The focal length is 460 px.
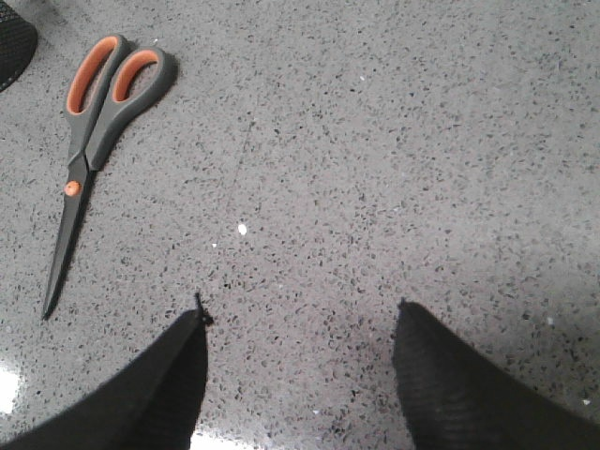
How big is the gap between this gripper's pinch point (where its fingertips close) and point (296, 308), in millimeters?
109

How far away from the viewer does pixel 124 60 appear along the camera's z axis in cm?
32.8

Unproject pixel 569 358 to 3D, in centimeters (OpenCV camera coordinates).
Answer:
(10.6, 5.7, 18.4)

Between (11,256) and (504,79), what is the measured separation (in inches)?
12.30

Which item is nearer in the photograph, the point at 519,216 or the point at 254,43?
the point at 519,216

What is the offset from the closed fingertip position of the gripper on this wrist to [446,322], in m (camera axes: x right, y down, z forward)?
(0.062, 0.016, 0.086)

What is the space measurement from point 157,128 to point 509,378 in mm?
272

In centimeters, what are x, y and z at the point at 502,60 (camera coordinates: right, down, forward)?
(10.6, -8.2, 24.6)

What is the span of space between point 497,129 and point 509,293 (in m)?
0.083

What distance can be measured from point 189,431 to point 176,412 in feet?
0.041

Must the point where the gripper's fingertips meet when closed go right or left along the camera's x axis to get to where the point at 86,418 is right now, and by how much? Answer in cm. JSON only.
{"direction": "left", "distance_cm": 3.3}

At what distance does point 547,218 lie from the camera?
207 millimetres

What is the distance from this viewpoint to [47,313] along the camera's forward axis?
0.875 feet

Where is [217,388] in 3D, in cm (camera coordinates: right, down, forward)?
(-4.1, 8.3, 22.2)

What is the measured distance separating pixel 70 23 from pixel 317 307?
0.323 metres

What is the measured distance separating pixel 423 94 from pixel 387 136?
3.1 centimetres

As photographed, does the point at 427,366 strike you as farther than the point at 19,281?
No

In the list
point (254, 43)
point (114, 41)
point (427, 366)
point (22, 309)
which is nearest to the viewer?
point (427, 366)

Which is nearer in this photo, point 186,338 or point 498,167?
point 186,338

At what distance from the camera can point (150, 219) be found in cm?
27.4

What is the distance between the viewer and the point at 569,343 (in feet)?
0.611

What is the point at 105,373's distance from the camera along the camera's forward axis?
0.243m

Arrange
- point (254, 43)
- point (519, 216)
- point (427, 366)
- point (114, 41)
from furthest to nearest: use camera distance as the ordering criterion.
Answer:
point (114, 41)
point (254, 43)
point (519, 216)
point (427, 366)

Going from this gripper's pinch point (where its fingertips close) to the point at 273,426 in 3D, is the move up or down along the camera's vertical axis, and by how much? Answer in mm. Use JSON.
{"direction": "down", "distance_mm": 63}

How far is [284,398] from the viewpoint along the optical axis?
0.211 m

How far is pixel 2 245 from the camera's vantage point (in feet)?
0.993

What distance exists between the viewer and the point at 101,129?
0.994 ft
